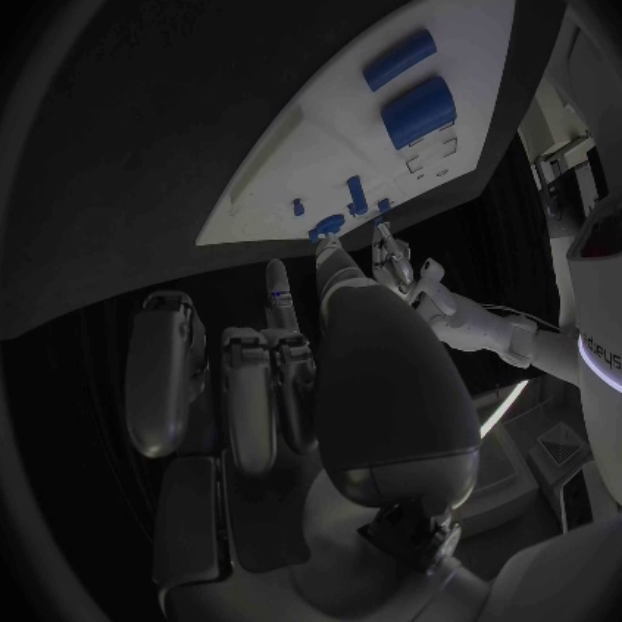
> Tell me how far into the scene the surface at (481, 147) sits, measured from the camera. In centimetres, please.
20.5 cm
> Can you measure the board at pixel (344, 136) to the cylinder at pixel (418, 109) (centimetres)?
7.2 cm
> At what distance from the camera does the cylinder at pixel (418, 109) appear (centimetres)?
11.3 cm
> quick check: the board at pixel (344, 136) or the surface at (418, 255) closer to cam?
the board at pixel (344, 136)
